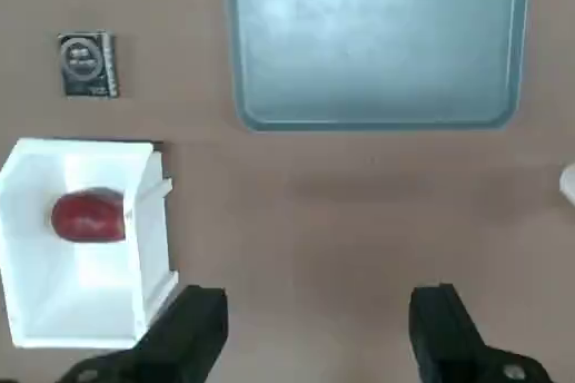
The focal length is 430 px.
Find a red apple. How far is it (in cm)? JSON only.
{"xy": [87, 215], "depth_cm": 50.5}
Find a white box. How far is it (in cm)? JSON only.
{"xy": [85, 295], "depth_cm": 57.5}
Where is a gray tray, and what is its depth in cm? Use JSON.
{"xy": [376, 22], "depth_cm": 51.7}
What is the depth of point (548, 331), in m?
0.628
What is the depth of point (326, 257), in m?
0.592
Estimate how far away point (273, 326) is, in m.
0.618
